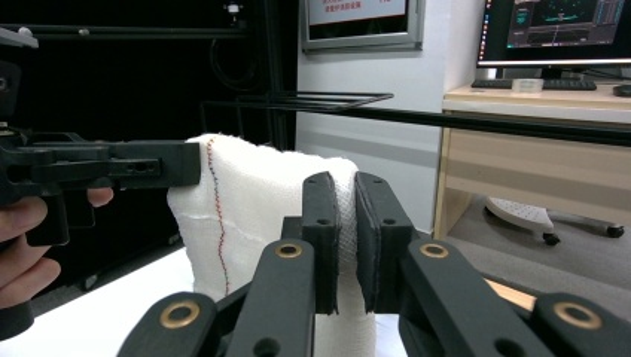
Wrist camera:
(1) Which is nearer to us in this shot, the spot at (423,323) or the spot at (296,136)?
Solution: the spot at (423,323)
(2) Out of the spot at (572,231) and the spot at (438,58), which is closer in?
Solution: the spot at (438,58)
(3) Tell me the distance from the camera to the spot at (143,106). Round it. Write numbers in words.
Solution: four feet
(4) From where this photo was taken, how far away is the spot at (604,45)? Round it. Write numbers in words.
Solution: four feet
